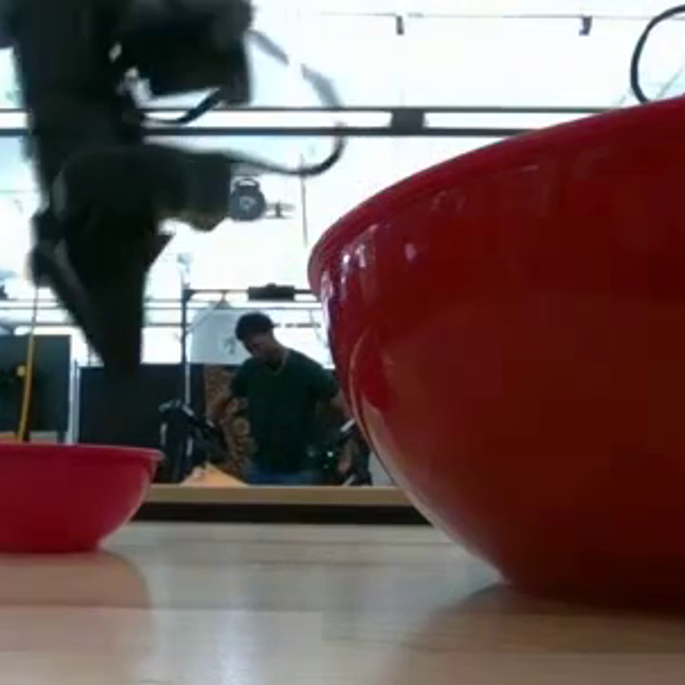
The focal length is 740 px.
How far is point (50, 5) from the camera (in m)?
0.390
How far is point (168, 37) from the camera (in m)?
0.399
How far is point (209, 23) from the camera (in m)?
0.400
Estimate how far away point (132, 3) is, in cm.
39.6
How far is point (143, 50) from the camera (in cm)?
40.0
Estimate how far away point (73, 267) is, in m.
0.377
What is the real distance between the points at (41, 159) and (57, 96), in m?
0.034
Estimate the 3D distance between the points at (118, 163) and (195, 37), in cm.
11.5
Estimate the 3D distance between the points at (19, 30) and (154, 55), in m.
0.072
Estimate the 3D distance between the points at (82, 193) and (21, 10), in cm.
14.5
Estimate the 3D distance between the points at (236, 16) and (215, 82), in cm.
3.8
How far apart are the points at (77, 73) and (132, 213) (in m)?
0.088
